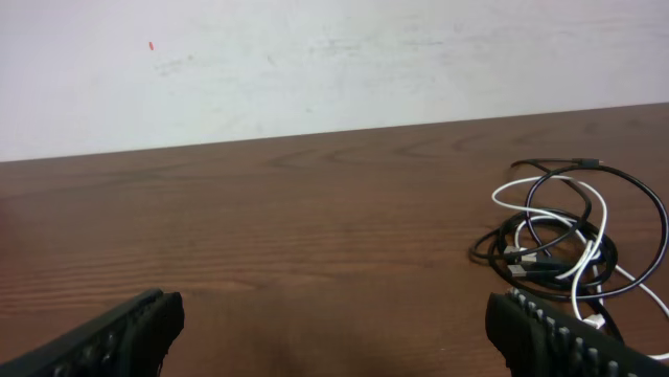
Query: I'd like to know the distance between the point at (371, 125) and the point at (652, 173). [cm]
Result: roughly 41 cm
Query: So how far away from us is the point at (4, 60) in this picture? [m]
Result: I'd estimate 0.52 m.
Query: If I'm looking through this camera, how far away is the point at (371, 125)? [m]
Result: The depth is 0.62 m.
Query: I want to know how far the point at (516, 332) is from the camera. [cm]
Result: The point at (516, 332) sits about 9 cm away.
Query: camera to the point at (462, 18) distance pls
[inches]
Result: Around 22 in.
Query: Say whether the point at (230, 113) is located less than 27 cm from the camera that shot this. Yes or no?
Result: no
